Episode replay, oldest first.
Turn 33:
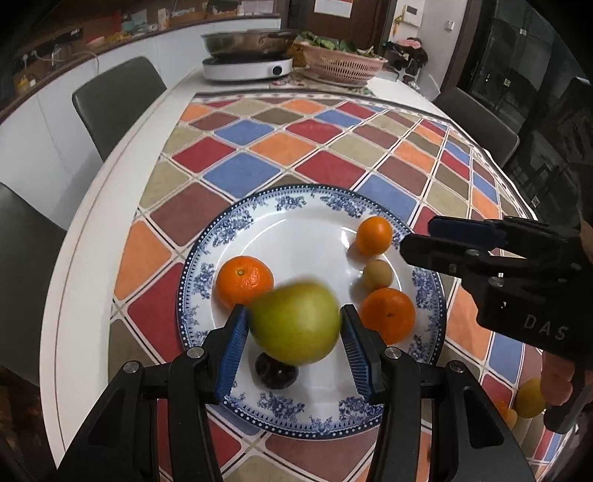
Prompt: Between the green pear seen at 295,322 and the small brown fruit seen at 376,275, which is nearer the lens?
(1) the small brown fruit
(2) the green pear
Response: 2

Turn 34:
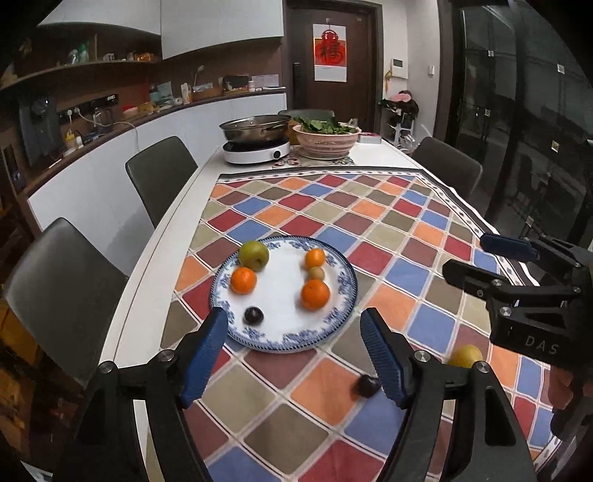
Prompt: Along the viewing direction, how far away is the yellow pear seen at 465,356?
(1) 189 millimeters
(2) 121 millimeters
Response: 1

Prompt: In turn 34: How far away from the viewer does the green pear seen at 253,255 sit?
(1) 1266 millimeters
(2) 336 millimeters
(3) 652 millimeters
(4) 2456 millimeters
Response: 2

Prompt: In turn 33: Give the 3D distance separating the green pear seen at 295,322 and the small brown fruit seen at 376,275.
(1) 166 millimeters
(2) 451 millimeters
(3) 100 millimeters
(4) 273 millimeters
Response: 3

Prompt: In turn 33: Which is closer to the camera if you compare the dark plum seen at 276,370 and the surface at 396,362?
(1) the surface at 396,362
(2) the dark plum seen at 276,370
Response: 1

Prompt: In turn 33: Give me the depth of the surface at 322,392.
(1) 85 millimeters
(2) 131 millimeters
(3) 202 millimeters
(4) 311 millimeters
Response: 2

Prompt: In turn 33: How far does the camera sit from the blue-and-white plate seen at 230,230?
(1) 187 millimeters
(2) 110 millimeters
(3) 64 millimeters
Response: 1

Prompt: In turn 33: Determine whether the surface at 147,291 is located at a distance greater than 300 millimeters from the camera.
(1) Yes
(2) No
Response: 2

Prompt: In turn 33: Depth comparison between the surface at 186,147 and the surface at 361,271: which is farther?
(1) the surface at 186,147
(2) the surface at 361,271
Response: 1

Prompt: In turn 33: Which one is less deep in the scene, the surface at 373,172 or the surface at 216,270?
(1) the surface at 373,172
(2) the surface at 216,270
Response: 2

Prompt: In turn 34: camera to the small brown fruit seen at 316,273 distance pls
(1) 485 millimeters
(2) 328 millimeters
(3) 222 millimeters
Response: 2

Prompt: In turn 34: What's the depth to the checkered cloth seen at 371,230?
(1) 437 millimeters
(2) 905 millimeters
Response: 1

